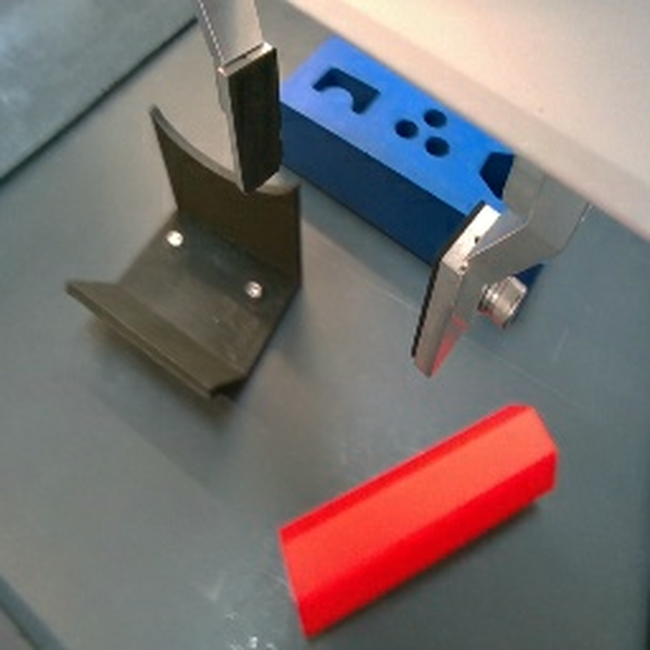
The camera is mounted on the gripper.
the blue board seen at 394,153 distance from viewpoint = 12 inches
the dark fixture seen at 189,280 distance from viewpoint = 12 inches
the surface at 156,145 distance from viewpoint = 15 inches
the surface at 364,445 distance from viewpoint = 10 inches
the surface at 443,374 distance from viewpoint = 11 inches
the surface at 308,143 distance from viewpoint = 13 inches
